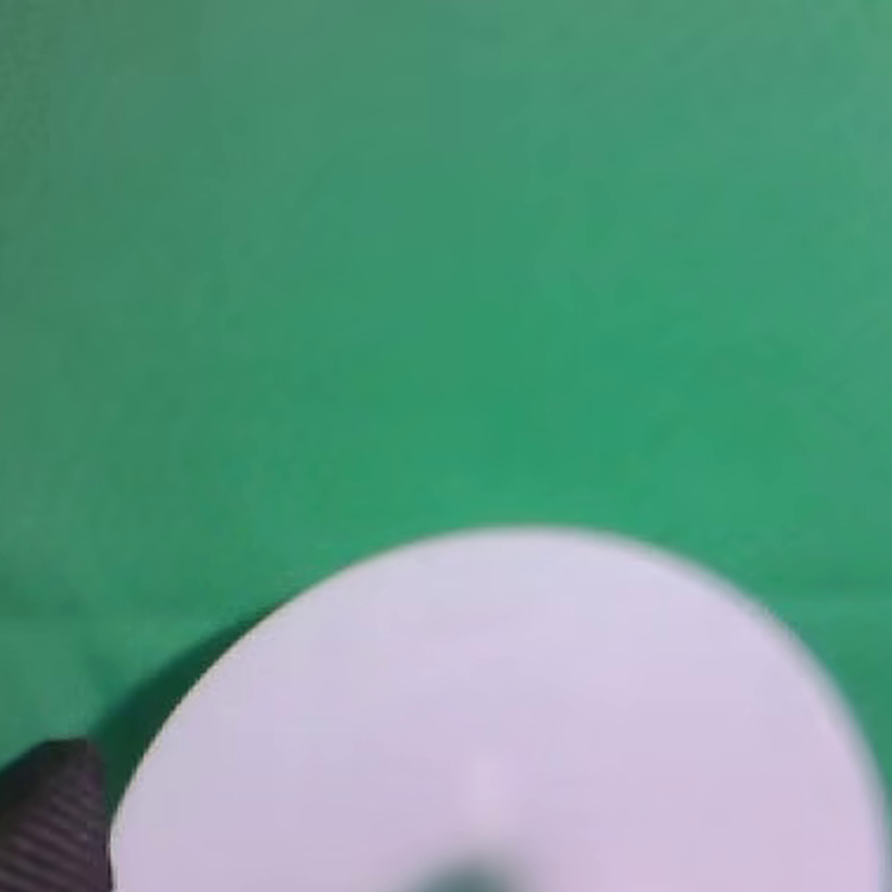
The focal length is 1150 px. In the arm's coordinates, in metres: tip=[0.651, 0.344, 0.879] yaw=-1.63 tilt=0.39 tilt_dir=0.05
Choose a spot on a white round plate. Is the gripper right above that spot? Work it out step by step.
White round plate: pixel (549, 683)
Where the gripper would land: (534, 732)
Offset right in the image ≈ 0.003 m
Offset up in the image ≈ 0.008 m
Image right, in the arm's axes = (cos(yaw), sin(yaw)) = (cos(-1.63), sin(-1.63)) = (-0.059, -0.998)
Image up, in the arm's axes = (-sin(yaw), cos(yaw)) = (0.998, -0.059)
Move = offset right * image right + offset up * image up = 0.003 * (-0.059, -0.998) + 0.008 * (0.998, -0.059) = (0.008, -0.003) m
Target = tip + move = (0.651, 0.344) + (0.008, -0.003) = (0.659, 0.341) m
Length of the move = sqrt(0.008^2 + (-0.003)^2) = 0.009 m
Lined up (within 0.02 m)? 0.009 < 0.02, so yes
